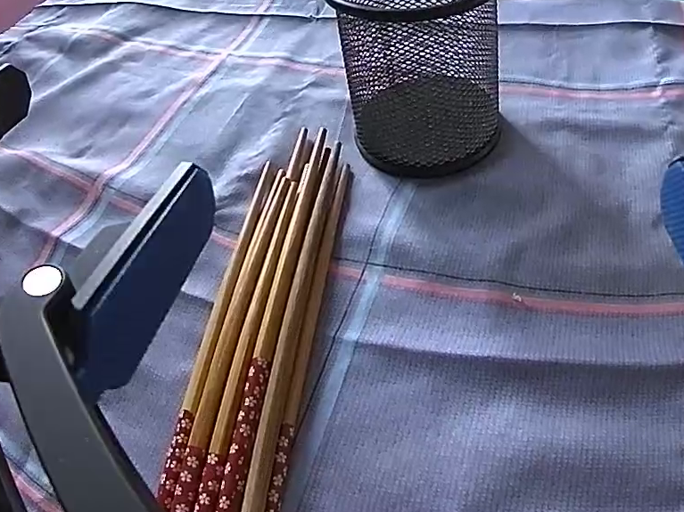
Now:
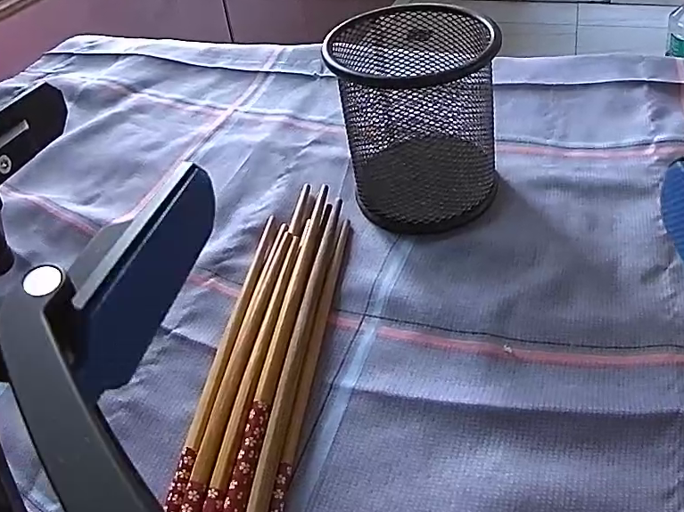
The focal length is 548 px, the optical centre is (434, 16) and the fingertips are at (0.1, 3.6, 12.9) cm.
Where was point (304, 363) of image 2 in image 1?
[304, 316]
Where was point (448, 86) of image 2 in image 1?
[450, 23]
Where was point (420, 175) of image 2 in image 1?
[422, 116]
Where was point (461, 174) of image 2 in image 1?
[464, 115]
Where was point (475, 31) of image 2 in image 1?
out of view
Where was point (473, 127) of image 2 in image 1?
[476, 67]
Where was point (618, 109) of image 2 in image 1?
[623, 50]
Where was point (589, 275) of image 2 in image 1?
[600, 220]
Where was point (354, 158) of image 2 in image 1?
[353, 99]
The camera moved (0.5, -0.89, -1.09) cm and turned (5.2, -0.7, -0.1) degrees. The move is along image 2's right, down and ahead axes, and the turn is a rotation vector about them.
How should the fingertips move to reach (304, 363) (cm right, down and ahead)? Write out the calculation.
In image 1: (304, 316)
Lens distortion: too large to triangulate
Estimated depth ≈ 19.9 cm
Right of the camera ≈ -5.7 cm
Down from the camera ≈ 15.2 cm
Offset = (right, down, depth) - fingertips = (-5.7, 15.2, 19.9) - (0.1, 3.6, 12.9) = (-5.8, 11.6, 7.0) cm
If I closed now, would that point be between the fingertips? no
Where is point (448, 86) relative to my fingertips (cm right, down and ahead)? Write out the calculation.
In image 1: (450, 23)
Lens distortion: too large to triangulate
Estimated depth ≈ 24.8 cm
Right of the camera = (x - centre x) · depth / focal length = (448 - 434) · 24.8 / 548 = 0.6 cm
Down from the camera = (y - centre y) · depth / focal length = (86 - 16) · 24.8 / 548 = 3.2 cm
Offset = (right, down, depth) - fingertips = (0.6, 3.2, 24.8) - (0.1, 3.6, 12.9) = (0.5, -0.4, 11.9) cm
If I closed now, would that point be between the fingertips? no
